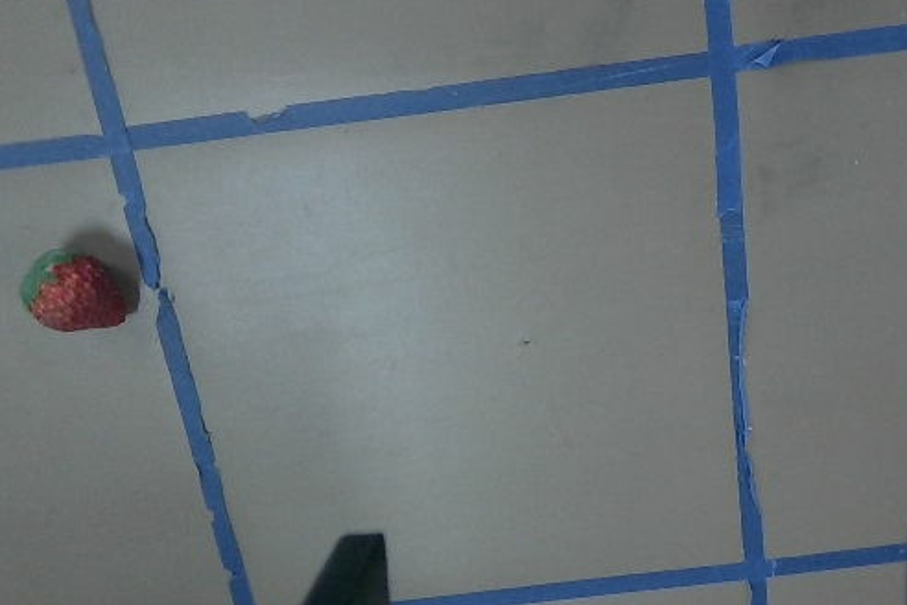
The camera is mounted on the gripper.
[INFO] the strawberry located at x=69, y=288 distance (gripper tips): 0.271 m.
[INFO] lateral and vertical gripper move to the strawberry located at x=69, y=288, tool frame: Left by 0.210 m, up by 0.022 m.
